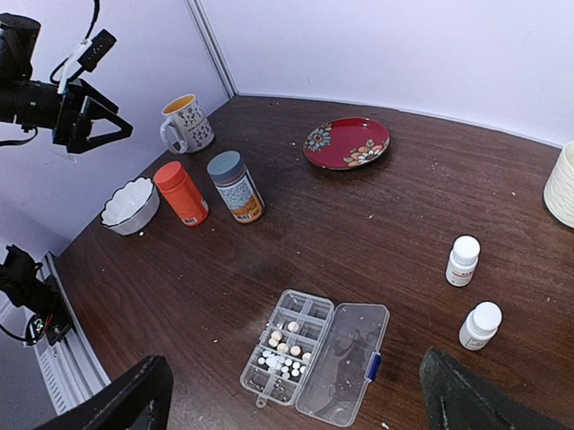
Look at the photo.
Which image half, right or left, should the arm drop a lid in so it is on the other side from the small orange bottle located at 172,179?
right

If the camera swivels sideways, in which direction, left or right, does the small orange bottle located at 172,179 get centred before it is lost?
left

